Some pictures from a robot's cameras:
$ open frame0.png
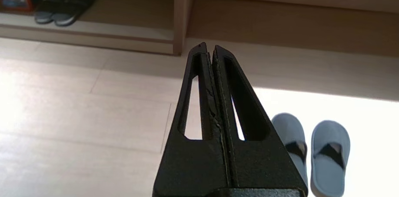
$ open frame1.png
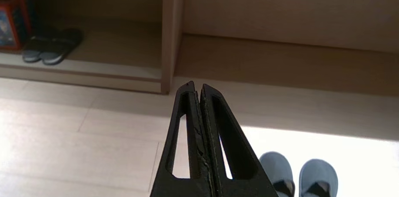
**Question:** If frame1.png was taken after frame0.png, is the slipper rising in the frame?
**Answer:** no

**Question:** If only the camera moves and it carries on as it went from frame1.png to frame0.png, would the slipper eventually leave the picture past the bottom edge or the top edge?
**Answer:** the top edge

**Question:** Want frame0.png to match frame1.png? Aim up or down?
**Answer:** up

